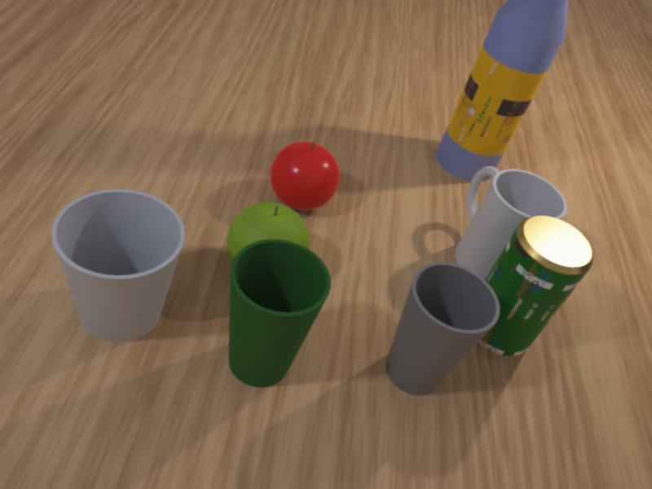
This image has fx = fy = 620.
**distance from camera to pixel (142, 226) in inches? Answer in JSON.**
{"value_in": 19.4}

**Which sits in front relative to the camera, the cup at (433, 340) or the mug at (502, 216)? Answer in JSON.**
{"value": "cup"}

**Now find how far the mug at (502, 216) is from pixel (468, 164). Use inches. Answer in JSON.**
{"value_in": 7.0}

**Estimate how far from the lens pixel (489, 97) is. Use inches. Answer in JSON.**
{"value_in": 26.7}

**What's the distance to the can at (534, 280) from the camera position in inches? Answer in JSON.**
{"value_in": 19.6}

**What margin of depth does pixel (435, 79) have over pixel (468, 164) in inches? Answer in JSON.**
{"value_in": 7.2}

**From the camera, how far is pixel (536, 36) in inches? Answer in JSON.**
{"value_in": 24.6}

**distance from camera to pixel (59, 270) in inches? Answer in JSON.**
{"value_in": 20.6}

